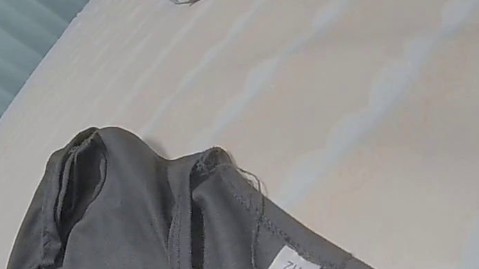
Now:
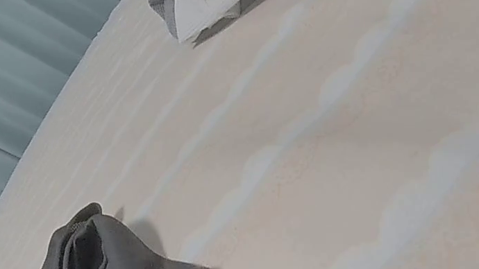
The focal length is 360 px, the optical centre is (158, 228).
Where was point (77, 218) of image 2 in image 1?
[76, 140]
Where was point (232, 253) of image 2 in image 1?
[240, 138]
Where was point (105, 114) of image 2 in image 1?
[94, 73]
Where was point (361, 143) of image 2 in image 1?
[349, 45]
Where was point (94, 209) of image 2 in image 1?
[94, 131]
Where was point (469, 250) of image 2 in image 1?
[442, 94]
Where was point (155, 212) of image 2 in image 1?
[156, 130]
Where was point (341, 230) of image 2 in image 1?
[338, 101]
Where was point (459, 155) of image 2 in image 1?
[426, 41]
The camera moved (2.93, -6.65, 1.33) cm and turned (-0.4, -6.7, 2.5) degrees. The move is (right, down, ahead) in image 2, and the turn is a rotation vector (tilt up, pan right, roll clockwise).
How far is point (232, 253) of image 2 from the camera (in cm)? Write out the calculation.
Same point in image 1: (240, 138)
Lens distortion: small
Corrected for the turn = (240, 138) rotated by (0.4, 6.7, -2.5) degrees = (282, 128)
Disparity in y = 128 - 253 = -125 px
Pixels from centre = 128 - 228 = -100 px
Depth = (focal length × move down - pixels from centre × move ahead) / disparity = (360 × (-6.65) - (-100) × 1.33) / (-125) = (-2394 - (-133)) / (-125) = -2261 / (-125) = 18.1 cm
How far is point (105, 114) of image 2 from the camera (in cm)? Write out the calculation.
Same point in image 1: (94, 73)
Lens distortion: too large to triangulate
Depth by eye ≈ 48.4 cm
